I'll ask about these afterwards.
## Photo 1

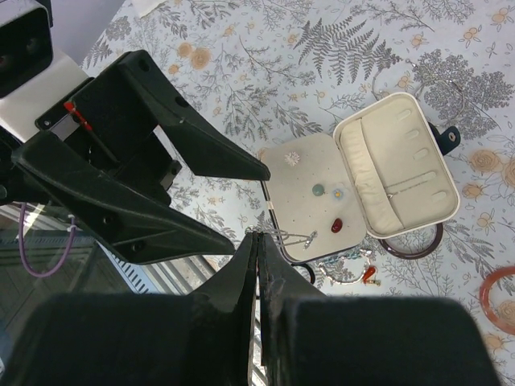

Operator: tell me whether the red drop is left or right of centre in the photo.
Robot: right
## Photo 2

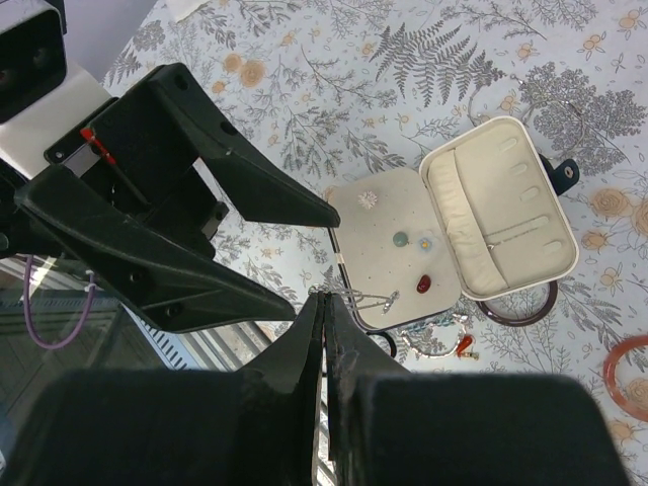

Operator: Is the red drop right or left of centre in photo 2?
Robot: right
